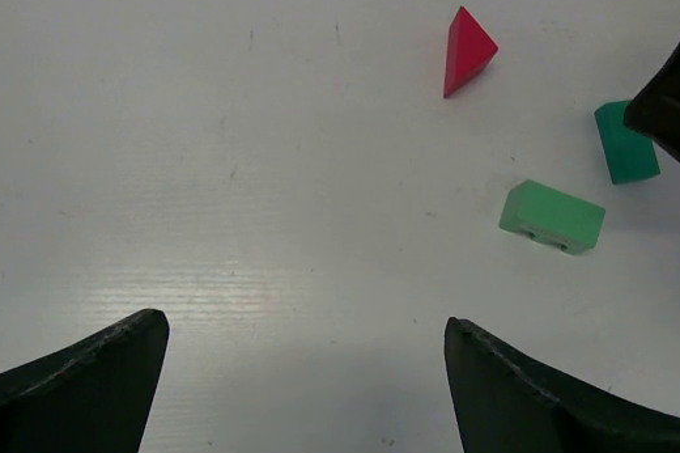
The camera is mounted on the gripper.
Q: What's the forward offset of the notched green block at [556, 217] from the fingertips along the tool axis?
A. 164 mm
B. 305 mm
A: A.
